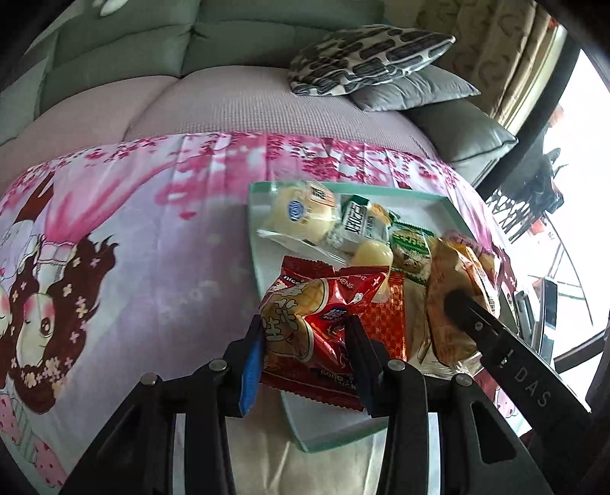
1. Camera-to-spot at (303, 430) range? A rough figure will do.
14 cm
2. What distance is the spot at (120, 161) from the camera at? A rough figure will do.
23 cm
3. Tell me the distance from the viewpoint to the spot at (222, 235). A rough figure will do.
21 cm
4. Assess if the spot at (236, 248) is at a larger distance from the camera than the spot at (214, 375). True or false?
true
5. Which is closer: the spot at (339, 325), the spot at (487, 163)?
the spot at (339, 325)
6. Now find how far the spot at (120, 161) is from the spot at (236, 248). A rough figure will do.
24 cm
